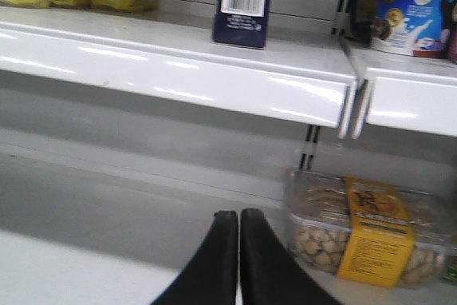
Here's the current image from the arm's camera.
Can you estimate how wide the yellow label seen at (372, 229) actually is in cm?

Roughly 7.4 cm.

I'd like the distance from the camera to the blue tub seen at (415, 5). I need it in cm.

33.7 cm.

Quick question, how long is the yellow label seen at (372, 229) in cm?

Estimated 14.5 cm.

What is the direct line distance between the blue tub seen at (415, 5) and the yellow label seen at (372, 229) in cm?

25.6 cm

